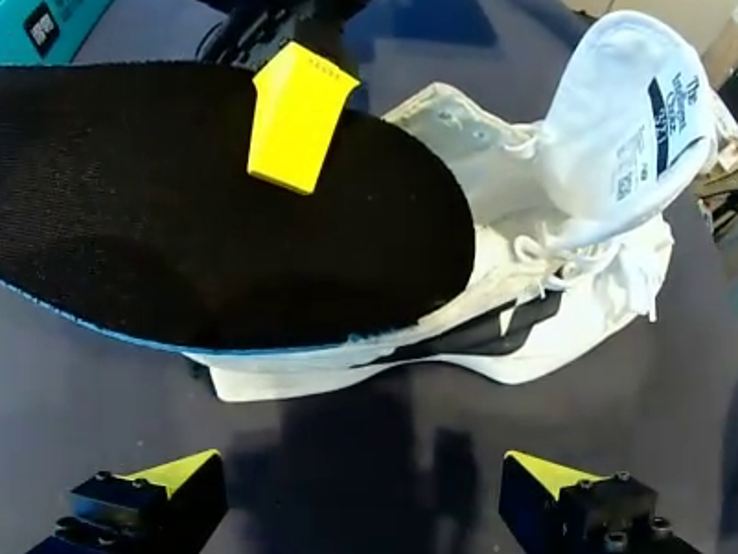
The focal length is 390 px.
<question>How much distance lies between point (x=455, y=501) and the black insole at (x=149, y=201), point to point? Tell me briefly.</question>
<answer>Around 193 millimetres, point to point.</answer>
<question>Tell me how far into the scene point (x=356, y=518) sits, measured from the camera. Tell me briefly.</question>
<answer>171 millimetres or so.</answer>
<question>How far off is the black insole at (x=149, y=201) from whoever took this picture? Answer in a sentence.</question>
<answer>I'd estimate 82 millimetres.</answer>
<question>Is point (x=264, y=472) more than 300 millimetres from where the picture was taken? Reply YES or NO.</question>
<answer>NO</answer>
<question>Give me the depth of point (x=357, y=339). Tell me briefly.</question>
<answer>104 millimetres, roughly.</answer>
<question>I want to know how far point (x=549, y=346) is from point (x=264, y=472). Answer in a sentence.</question>
<answer>I'd say 158 millimetres.</answer>
<question>Could you check which is nearer to the camera, point (x=455, y=501) or point (x=271, y=326)? Answer in a sentence.</question>
<answer>Point (x=271, y=326) sits closer.</answer>
